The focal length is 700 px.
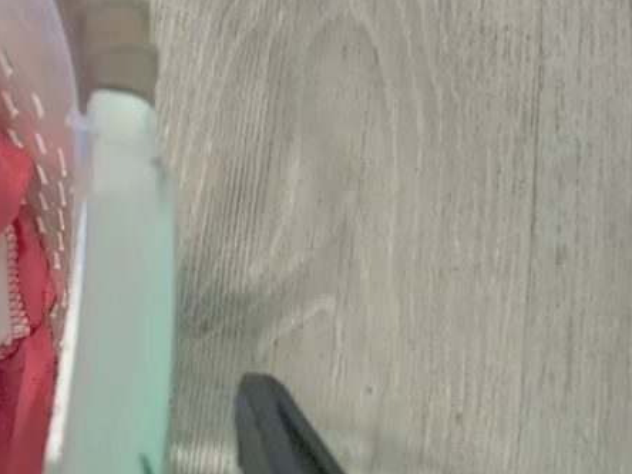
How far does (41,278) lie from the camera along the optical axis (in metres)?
0.181

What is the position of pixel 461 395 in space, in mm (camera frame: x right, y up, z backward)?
(47, -53, -260)

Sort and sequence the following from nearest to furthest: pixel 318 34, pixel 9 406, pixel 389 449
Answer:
pixel 9 406 → pixel 389 449 → pixel 318 34

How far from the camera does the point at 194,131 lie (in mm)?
258

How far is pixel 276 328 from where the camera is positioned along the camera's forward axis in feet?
0.815

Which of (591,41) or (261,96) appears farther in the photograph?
(591,41)

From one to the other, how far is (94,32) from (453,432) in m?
0.205

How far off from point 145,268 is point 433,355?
198mm

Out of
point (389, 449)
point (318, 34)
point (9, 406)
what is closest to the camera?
point (9, 406)

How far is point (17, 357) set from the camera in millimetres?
176

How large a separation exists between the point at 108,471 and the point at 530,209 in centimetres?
24.0

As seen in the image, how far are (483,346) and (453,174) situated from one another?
62 millimetres

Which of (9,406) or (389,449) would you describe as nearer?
(9,406)

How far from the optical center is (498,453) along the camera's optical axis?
25.8 centimetres

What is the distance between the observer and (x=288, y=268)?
0.255 m

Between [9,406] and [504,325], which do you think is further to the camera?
[504,325]

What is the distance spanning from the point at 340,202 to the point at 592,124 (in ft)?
0.319

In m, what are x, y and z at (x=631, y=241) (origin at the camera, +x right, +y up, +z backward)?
(0.105, -0.002, -0.290)

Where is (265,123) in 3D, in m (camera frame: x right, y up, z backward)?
(-0.019, 0.041, -0.266)

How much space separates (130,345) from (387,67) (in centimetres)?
23.0

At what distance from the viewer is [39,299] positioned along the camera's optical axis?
181 mm

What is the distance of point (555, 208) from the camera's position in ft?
0.937

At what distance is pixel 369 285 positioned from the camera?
0.261 metres
